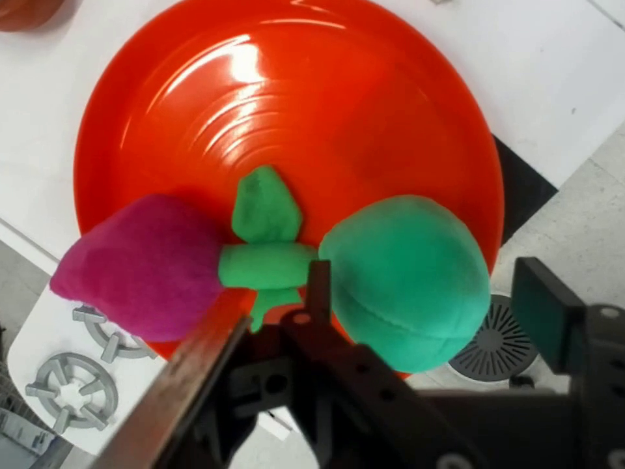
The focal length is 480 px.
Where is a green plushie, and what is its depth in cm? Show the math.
Location: (410, 277)
Opposite edges: (364, 208), (452, 357)
Apparent size = sqrt((452 - 364)^2 + (357 - 208)^2) = 173 px
Actual size ≈ 6.2 cm
Distance = focal length * actual size / apparent size = 480 * 6.2 / 173 = 17.2 cm
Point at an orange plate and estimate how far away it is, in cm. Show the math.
Location: (300, 85)
Opposite edges: (88, 104), (492, 139)
Apparent size = sqrt((492 - 88)^2 + (139 - 104)^2) = 406 px
Actual size ≈ 16.4 cm
Distance = focal length * actual size / apparent size = 480 * 16.4 / 406 = 19.4 cm
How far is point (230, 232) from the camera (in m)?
0.220
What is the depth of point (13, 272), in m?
1.224
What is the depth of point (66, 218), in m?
0.237
